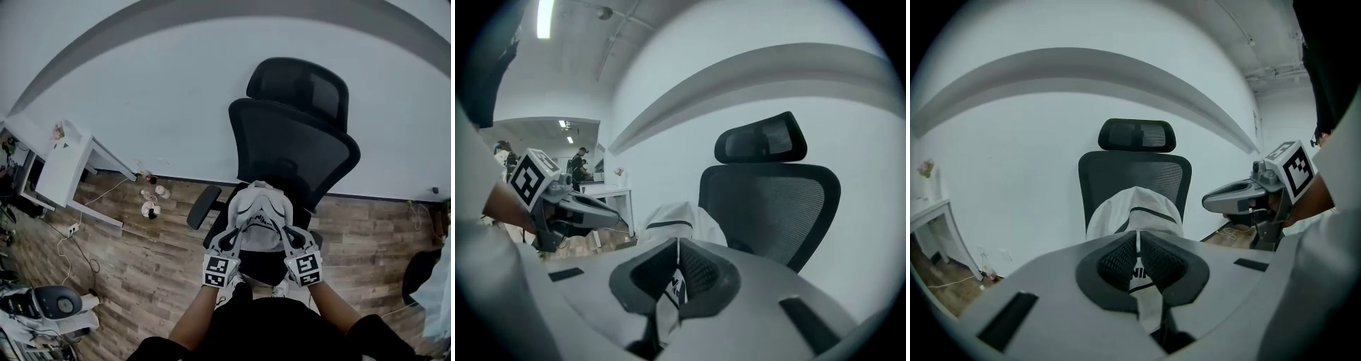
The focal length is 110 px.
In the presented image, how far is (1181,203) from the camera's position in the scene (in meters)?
0.489

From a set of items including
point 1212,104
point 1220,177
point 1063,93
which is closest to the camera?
point 1063,93

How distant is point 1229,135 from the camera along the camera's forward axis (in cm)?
100.5

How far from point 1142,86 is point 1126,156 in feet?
1.497

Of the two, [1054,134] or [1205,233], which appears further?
[1205,233]

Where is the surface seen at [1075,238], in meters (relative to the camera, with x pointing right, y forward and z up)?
(-0.335, 0.495, -0.321)

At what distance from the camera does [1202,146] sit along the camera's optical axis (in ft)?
2.606

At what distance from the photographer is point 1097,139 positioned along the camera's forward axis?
18.82 inches

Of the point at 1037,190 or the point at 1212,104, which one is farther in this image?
the point at 1212,104

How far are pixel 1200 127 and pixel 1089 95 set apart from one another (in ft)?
2.732

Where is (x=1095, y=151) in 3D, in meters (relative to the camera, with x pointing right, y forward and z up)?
(-0.194, 0.482, 0.140)

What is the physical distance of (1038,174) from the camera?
392 millimetres

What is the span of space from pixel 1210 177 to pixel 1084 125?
1.087m

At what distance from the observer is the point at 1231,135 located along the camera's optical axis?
1034 mm

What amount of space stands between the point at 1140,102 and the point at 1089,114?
0.970 ft

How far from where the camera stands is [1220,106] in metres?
0.619

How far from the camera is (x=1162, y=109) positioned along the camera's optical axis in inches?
23.44

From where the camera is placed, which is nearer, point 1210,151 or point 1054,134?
point 1054,134

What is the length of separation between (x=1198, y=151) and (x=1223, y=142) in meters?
0.542

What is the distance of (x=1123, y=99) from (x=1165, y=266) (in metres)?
0.669

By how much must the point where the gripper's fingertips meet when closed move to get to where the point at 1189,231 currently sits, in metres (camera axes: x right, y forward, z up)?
(0.499, 0.788, -0.438)

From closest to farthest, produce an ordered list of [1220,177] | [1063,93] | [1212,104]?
[1063,93] < [1212,104] < [1220,177]

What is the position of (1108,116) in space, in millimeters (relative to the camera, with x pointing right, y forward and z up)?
(-141, 481, 322)

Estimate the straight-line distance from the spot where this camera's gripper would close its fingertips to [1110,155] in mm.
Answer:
418

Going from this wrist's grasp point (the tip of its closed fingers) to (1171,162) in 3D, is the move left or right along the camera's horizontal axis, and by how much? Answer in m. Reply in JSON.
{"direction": "right", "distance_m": 0.161}

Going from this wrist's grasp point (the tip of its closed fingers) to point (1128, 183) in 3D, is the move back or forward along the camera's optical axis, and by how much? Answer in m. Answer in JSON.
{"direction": "forward", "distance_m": 0.381}

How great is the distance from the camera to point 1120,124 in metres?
0.472
